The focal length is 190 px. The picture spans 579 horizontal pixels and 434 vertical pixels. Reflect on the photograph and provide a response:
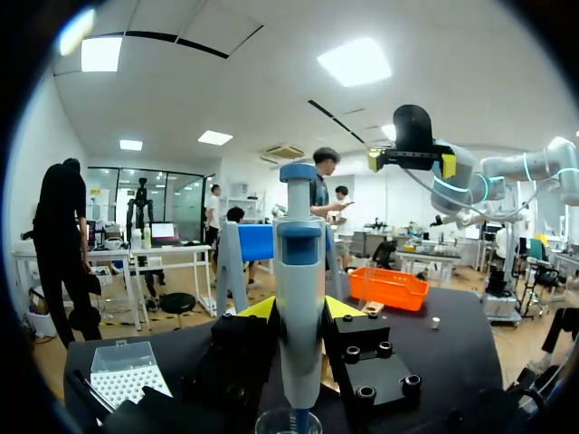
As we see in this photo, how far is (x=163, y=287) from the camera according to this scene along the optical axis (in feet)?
7.18

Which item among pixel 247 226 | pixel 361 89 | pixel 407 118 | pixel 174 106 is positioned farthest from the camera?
pixel 174 106

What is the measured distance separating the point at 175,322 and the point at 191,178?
4944mm

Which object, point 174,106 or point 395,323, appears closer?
point 395,323

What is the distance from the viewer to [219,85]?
1766 millimetres

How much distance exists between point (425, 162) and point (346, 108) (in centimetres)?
268.6

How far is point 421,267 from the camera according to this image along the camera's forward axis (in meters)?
2.93

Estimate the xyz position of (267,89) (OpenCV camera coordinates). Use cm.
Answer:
(-39.7, -174.0, 195.4)

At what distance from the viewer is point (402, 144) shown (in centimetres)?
26.5

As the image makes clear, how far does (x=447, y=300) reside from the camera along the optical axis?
532 millimetres

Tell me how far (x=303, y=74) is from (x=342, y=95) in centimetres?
62.5

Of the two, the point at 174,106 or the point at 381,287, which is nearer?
the point at 381,287

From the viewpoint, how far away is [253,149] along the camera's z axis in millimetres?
4212

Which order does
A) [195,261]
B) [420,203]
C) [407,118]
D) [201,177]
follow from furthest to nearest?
1. [201,177]
2. [420,203]
3. [195,261]
4. [407,118]

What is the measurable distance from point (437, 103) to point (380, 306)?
275.5 cm

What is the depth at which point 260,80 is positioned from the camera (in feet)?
5.77

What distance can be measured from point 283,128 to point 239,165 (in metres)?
2.25

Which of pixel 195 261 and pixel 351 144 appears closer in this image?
pixel 195 261

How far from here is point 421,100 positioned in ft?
5.67

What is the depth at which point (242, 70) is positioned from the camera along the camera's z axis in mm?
1553

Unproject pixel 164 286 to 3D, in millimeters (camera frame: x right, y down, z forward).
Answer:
(-1985, 882, 2230)

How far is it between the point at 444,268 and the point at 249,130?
4.21 m

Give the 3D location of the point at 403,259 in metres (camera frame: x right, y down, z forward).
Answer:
(1.078, 0.335, 1.745)
